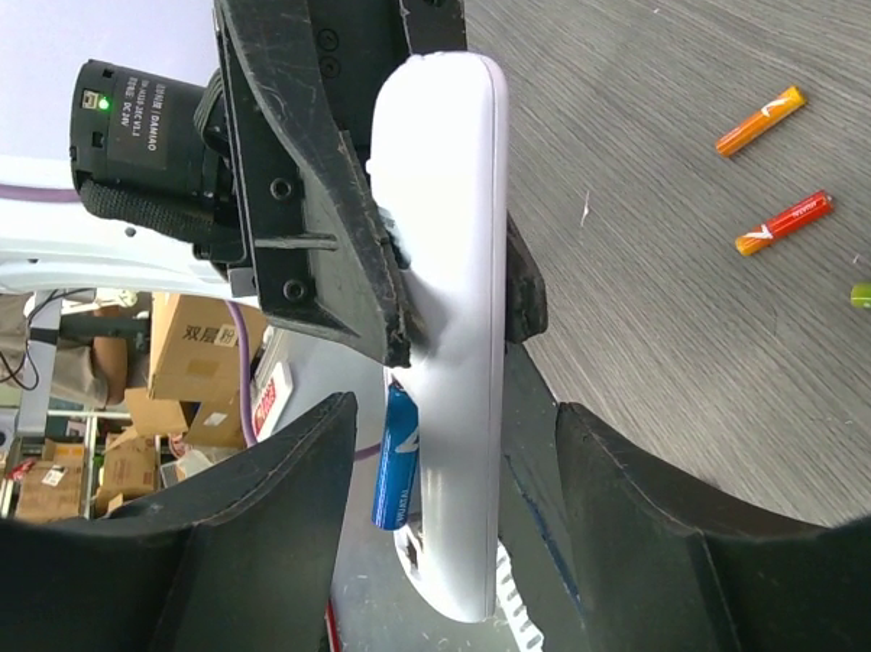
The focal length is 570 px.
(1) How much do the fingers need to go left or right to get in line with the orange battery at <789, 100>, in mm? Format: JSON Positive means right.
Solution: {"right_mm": 152}
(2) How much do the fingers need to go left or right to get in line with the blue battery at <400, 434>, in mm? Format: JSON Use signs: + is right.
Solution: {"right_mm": -14}
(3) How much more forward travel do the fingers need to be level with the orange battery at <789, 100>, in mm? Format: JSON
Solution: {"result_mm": 170}
